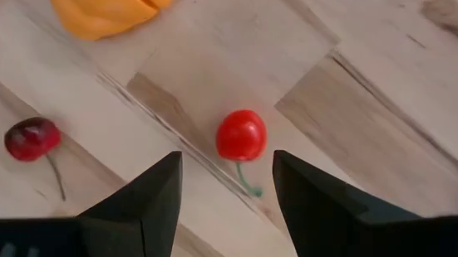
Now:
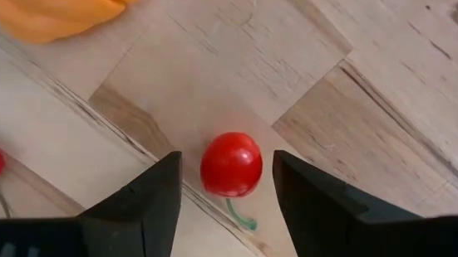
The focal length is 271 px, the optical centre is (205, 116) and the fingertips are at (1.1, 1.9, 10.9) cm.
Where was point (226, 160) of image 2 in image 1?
[236, 131]
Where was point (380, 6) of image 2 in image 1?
[361, 5]
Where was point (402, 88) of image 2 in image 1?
[384, 72]
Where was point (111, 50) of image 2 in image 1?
[145, 46]
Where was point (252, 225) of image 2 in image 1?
[258, 193]
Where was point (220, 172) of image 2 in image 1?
[232, 141]
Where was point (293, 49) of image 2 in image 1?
[291, 41]
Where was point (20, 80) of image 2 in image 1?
[74, 71]
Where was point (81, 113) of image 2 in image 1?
[119, 96]
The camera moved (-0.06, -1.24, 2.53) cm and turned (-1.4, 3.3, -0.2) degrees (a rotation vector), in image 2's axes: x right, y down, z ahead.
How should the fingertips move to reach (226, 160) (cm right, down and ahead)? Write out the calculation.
Same point in image 1: (236, 131)
Lens distortion: small
Corrected for the turn = (236, 131) rotated by (1.4, -3.3, 0.2) degrees = (220, 124)
Shift in y = 124 − 160 = -36 px
Pixels from centre = 124 − 116 = 8 px
Depth = (focal length × move down − pixels from centre × move ahead) / shift = (271 × (-1.24) − 8 × 2.53) / (-36) = (-336.04 − 20.24) / (-36) = -356.28 / (-36) = 9.9 cm
Right of the camera = (x − centre x) × depth / focal length = (226 − 205) × 9.9 / 271 = 0.8 cm
Down from the camera = (y − centre y) × depth / focal length = (160 − 116) × 9.9 / 271 = 1.6 cm
Offset = (right, down, depth) − fingertips = (0.8, 1.6, 9.9) − (1.1, 1.9, 10.9) = (-0.3, -0.3, -1.0) cm
Would closing now pinch that exact spot? yes
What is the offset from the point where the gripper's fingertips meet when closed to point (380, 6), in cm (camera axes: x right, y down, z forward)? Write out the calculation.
Same point in image 1: (361, 5)
Lens distortion: small
Corrected for the turn = (361, 5) rotated by (1.4, -3.3, 0.2) degrees = (343, 1)
Shift in x = 343 − 380 = -37 px
Pixels from centre = 343 − 205 = 138 px
Depth = (focal length × move right − pixels from centre × move ahead) / shift = (271 × (-0.06) − 138 × 2.53) / (-37) = (-16.26 − 349.14) / (-37) = -365.4 / (-37) = 9.9 cm
Right of the camera = (x − centre x) × depth / focal length = (380 − 205) × 9.9 / 271 = 6.4 cm
Down from the camera = (y − centre y) × depth / focal length = (6 − 116) × 9.9 / 271 = -4.0 cm
Offset = (right, down, depth) − fingertips = (6.4, -4.0, 9.9) − (1.1, 1.9, 10.9) = (5.3, -5.9, -1.0) cm
Would closing now pinch that exact spot? no
